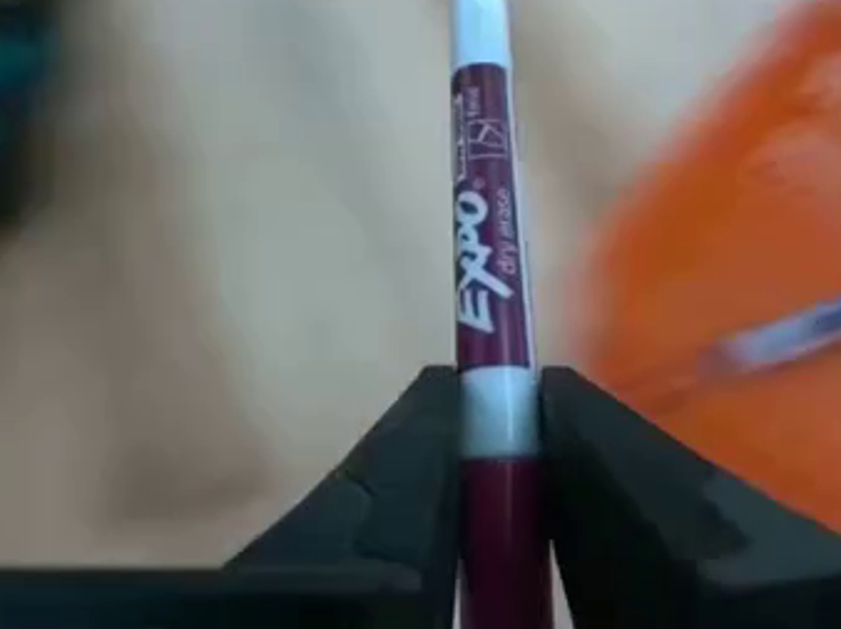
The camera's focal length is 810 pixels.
The hand-frame displacement from the fingertips to the thin maroon marker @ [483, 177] is 0.2cm to the left, 2.6cm up and 1.6cm forward.
